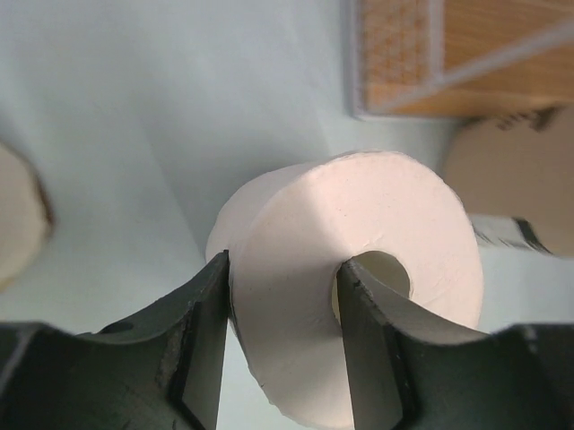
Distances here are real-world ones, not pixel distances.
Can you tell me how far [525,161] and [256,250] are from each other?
188 millimetres

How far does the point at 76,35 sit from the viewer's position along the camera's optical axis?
19.2 cm

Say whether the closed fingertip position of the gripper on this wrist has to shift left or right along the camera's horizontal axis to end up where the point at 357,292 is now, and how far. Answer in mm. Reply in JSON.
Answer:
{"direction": "right", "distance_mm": 21}

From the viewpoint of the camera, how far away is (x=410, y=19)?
254 millimetres

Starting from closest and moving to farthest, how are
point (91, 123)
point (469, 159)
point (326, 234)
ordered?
point (326, 234) → point (91, 123) → point (469, 159)

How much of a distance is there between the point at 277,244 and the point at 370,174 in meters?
0.04

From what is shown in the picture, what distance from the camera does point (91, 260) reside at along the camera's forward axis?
0.666 ft

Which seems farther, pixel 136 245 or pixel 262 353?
pixel 136 245

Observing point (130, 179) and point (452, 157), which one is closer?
point (130, 179)

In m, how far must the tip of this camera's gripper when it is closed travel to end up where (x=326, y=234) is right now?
0.03

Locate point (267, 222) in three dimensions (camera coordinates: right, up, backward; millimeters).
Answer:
(-8, -2, -121)

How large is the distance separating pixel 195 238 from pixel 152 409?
0.541 ft

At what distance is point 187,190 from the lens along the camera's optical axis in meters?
0.22

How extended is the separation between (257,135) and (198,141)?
0.04m

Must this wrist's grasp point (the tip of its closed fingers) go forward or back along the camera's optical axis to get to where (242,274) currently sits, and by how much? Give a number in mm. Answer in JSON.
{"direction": "back", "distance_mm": 30}

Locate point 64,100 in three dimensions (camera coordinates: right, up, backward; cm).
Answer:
(-12.5, 6.5, -19.3)

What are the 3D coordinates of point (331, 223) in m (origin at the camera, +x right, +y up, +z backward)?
(0.015, -0.002, -0.128)

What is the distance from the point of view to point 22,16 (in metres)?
0.18

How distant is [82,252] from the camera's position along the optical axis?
0.660ft

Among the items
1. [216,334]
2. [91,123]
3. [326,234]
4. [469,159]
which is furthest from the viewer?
[469,159]

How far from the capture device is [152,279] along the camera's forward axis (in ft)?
0.71

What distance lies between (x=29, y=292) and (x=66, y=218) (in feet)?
0.15

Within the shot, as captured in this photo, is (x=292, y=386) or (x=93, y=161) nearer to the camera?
(x=292, y=386)

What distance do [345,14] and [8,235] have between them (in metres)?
0.24

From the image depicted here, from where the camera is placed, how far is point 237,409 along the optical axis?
242mm

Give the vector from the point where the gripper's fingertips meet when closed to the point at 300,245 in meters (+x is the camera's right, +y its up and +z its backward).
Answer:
(0.006, 0.008, 0.025)

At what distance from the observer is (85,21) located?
193 millimetres
